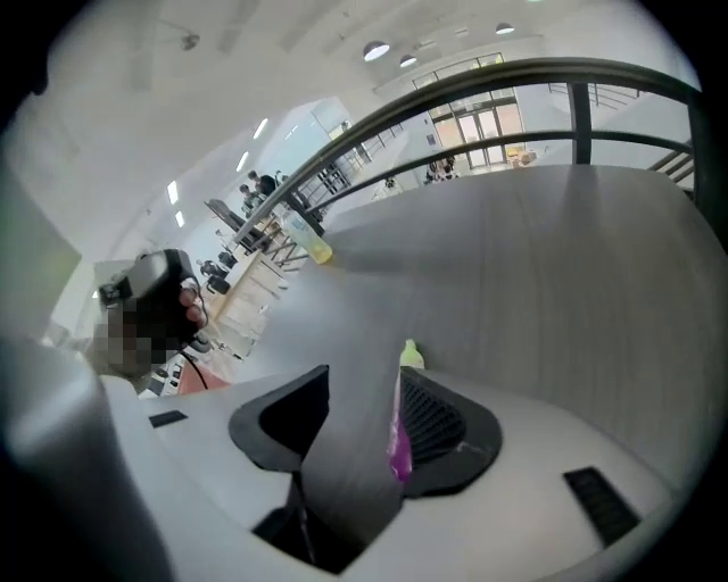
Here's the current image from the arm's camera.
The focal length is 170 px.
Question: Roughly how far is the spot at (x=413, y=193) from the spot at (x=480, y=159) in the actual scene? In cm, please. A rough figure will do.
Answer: 772

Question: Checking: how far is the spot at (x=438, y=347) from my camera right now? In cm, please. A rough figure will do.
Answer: 21

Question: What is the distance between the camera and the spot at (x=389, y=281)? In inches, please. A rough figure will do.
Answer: 13

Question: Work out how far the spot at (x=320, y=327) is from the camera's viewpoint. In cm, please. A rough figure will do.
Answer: 37

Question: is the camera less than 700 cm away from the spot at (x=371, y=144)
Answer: yes

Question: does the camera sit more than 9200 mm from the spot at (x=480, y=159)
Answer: no

